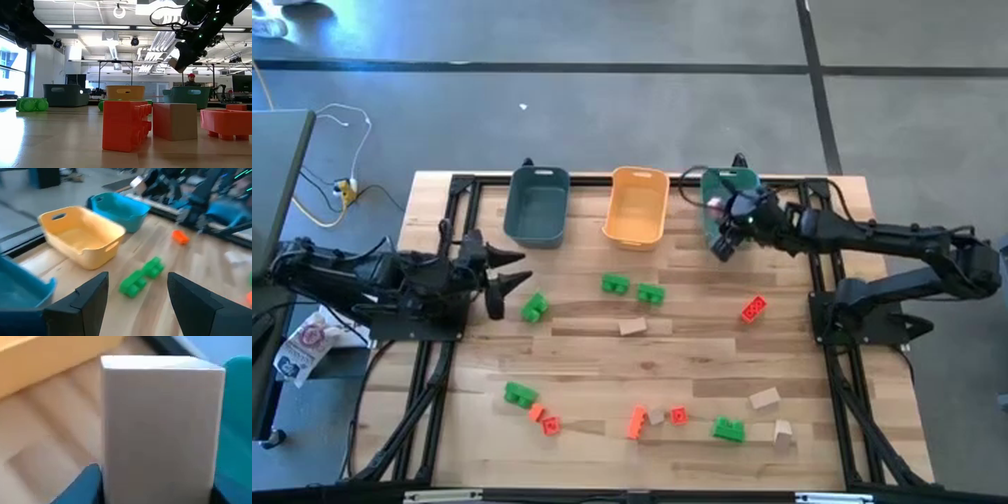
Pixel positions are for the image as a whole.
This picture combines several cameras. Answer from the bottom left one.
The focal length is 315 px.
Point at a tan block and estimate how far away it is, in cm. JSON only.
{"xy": [159, 458], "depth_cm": 8.2}
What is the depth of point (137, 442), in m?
0.081
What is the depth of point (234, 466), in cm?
28.5
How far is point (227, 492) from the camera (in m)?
0.081
